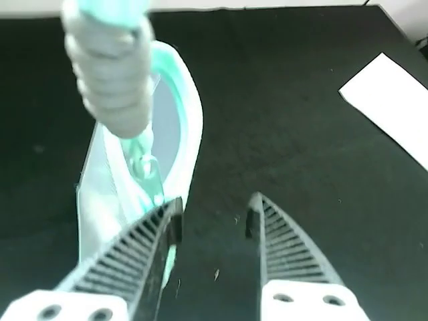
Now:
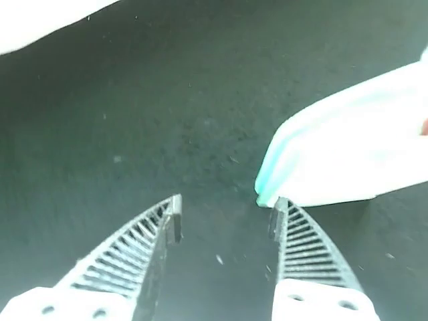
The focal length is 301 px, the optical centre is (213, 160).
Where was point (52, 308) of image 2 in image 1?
on the gripper
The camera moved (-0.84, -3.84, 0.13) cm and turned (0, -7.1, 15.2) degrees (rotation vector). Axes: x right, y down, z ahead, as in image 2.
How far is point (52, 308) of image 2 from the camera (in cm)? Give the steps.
Same point in image 1: it moves with the camera, so can't triangulate
Estimated depth: about 7.1 cm
